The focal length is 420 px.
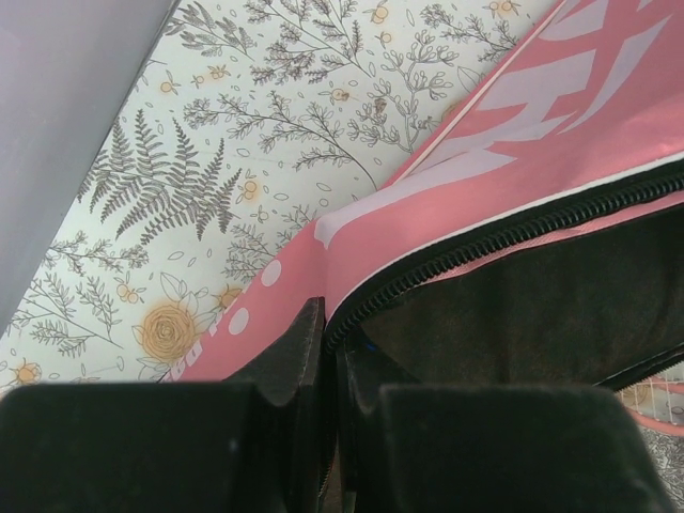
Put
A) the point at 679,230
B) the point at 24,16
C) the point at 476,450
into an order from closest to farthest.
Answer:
the point at 476,450, the point at 679,230, the point at 24,16

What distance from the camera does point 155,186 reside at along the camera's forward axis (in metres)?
0.319

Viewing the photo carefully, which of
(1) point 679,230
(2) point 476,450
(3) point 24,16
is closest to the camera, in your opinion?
(2) point 476,450

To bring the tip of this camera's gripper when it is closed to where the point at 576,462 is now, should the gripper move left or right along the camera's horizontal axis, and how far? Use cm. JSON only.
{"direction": "right", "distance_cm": 1.9}

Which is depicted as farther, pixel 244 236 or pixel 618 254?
pixel 244 236

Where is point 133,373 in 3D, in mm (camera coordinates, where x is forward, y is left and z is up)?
(311, 150, -84)

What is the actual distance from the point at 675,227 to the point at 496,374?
0.442 ft

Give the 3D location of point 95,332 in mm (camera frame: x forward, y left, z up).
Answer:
(316, 181, -55)

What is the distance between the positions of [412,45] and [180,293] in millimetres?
250

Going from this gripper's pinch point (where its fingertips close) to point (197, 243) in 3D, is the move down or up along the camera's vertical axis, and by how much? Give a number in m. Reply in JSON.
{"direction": "up", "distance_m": 0.031}

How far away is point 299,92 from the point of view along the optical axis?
31.2cm

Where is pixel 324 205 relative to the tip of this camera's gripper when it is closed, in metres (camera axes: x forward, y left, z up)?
(0.154, 0.005, 0.057)

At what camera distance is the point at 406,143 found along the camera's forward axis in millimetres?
300

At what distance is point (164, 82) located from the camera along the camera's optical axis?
0.325 meters

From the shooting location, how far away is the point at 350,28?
31.1 cm

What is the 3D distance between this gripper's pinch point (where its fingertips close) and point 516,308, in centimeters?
15.1

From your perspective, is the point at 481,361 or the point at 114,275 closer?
the point at 481,361

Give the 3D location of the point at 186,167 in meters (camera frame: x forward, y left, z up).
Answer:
(0.317, 0.112, 0.071)

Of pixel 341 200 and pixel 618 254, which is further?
pixel 341 200

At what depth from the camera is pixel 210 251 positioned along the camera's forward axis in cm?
31.1

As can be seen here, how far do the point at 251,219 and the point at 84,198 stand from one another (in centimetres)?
13.7

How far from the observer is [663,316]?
0.241m

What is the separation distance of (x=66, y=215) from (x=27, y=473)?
0.354 metres

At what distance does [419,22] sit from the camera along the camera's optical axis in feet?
1.003

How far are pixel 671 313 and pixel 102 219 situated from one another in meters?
0.390

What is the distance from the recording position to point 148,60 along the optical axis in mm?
328

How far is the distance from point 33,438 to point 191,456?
12mm
